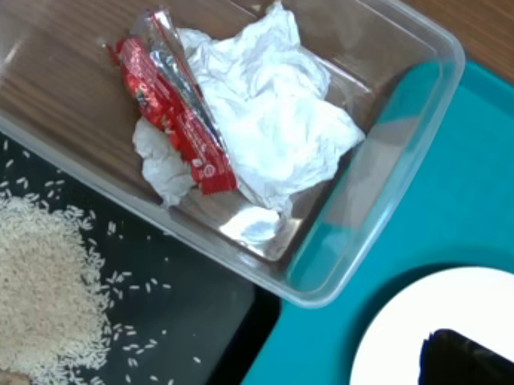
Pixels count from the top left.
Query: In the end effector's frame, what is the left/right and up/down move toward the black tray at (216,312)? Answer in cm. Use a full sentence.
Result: Move the gripper 1.7 centimeters to the right and 17.8 centimeters down.
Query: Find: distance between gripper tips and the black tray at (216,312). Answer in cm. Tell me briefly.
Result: The black tray is 27.6 centimeters away.
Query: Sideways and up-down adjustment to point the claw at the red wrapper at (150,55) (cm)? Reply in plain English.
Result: Needs 2.9 centimeters to the left and 0.4 centimeters up to point at the red wrapper.
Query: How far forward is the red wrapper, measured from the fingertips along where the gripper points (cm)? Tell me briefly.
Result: 25.4 centimeters from the fingertips.
